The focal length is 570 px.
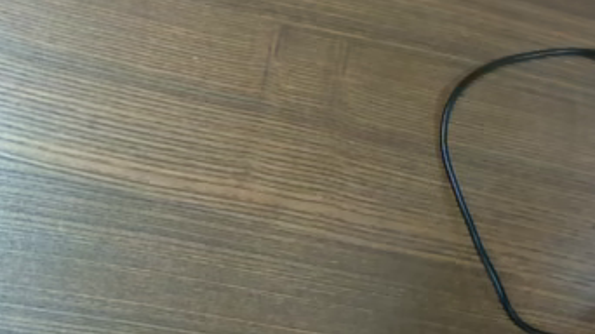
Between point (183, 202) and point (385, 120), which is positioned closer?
point (183, 202)

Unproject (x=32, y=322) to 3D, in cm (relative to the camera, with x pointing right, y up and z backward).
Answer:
(-11.7, -6.9, -23.9)

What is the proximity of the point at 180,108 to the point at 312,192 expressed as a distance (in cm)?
7.6

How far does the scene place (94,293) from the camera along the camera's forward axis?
0.247 meters

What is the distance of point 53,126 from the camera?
0.841 ft

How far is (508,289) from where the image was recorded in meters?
0.291

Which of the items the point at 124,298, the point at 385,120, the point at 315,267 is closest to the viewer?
the point at 124,298

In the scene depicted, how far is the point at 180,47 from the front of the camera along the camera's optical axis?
27.7cm

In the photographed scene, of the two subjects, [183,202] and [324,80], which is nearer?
[183,202]

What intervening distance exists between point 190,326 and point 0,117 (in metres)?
0.130

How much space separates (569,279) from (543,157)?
0.065 meters

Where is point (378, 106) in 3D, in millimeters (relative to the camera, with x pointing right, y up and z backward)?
(41, 31, -294)

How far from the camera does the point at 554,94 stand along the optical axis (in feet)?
1.044

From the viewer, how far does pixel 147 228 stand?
257 millimetres

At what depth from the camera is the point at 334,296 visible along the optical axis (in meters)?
0.271

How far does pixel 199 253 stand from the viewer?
26.0 centimetres

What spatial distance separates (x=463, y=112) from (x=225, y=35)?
0.429 feet

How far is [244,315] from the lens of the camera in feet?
0.853

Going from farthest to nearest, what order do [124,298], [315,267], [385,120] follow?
[385,120] → [315,267] → [124,298]

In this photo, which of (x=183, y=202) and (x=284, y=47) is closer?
(x=183, y=202)

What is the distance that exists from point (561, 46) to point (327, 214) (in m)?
0.168

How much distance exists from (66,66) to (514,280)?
0.246 meters

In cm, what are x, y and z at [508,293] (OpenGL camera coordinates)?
(10.6, -6.4, -29.1)
